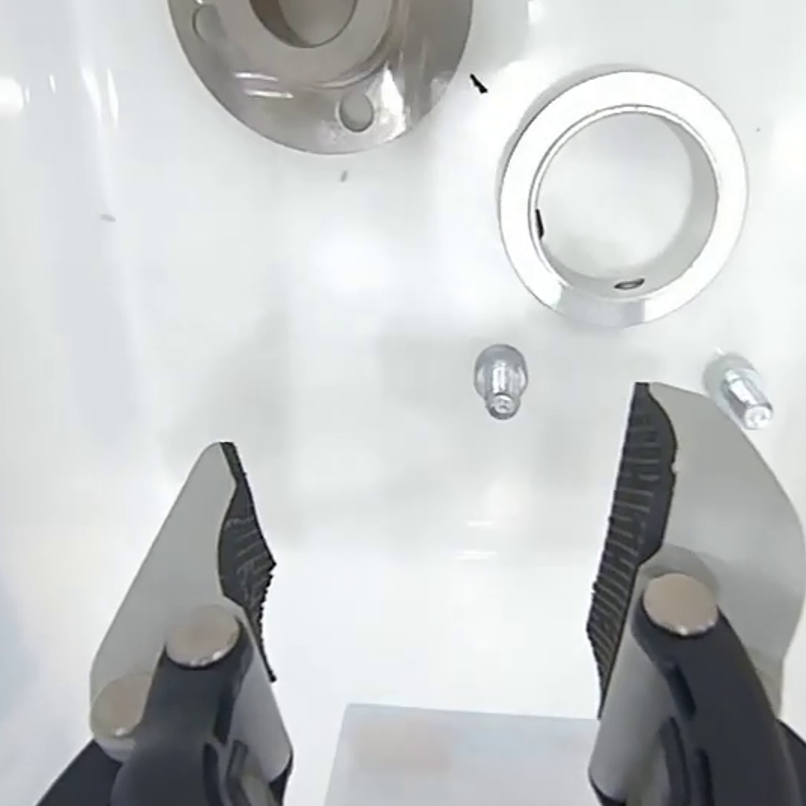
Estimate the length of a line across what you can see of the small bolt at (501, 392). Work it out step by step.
Physical span ~ 1.8 cm
Endpoints: (501, 345), (501, 420)
Apparent span = 420 - 345 = 75 px
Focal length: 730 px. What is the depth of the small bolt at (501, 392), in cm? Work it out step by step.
Distance from the camera = focal length * physical span / apparent span = 730 * 1.8 / 75 = 17.5 cm
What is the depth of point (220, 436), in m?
0.184
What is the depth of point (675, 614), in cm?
8.6
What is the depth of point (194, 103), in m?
0.145
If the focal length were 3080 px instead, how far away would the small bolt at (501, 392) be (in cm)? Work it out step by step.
Distance from the camera = focal length * physical span / apparent span = 3080 * 1.8 / 75 = 73.9 cm
